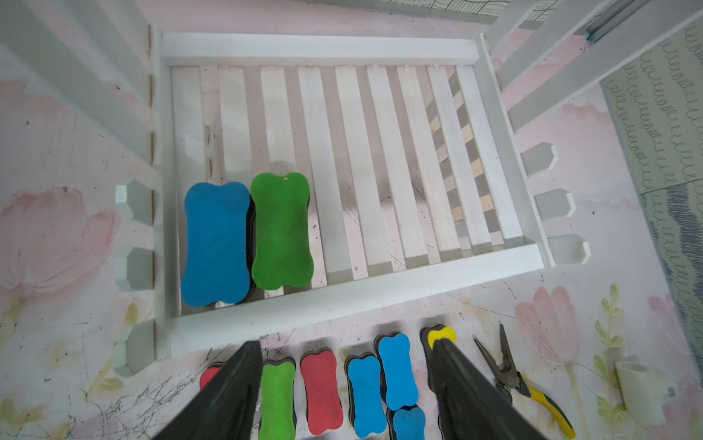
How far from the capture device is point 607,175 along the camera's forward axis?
43.8cm

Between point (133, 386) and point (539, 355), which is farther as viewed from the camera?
point (539, 355)

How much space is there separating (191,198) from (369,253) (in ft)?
0.403

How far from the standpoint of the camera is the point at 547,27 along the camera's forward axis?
0.600 ft

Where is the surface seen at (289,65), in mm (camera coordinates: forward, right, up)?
(205, -48, 116)

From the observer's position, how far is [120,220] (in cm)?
27.6

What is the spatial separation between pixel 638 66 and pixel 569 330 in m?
0.524

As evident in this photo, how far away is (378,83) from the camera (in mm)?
218

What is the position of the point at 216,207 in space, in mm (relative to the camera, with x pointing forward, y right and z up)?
(155, -81, 4)

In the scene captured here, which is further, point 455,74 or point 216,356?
point 216,356

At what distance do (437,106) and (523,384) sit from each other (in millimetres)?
338

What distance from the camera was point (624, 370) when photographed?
0.341m

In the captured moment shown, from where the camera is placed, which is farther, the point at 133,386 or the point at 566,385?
the point at 566,385

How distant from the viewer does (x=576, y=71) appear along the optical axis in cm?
16.9

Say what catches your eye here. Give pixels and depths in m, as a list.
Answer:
- green eraser [281,230]: 0.157 m
- blue eraser [215,244]: 0.150 m
- shelf [357,295]: 0.167 m

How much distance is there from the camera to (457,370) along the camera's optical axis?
0.077 metres

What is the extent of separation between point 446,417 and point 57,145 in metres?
0.433

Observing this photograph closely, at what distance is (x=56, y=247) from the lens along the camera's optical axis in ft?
0.849
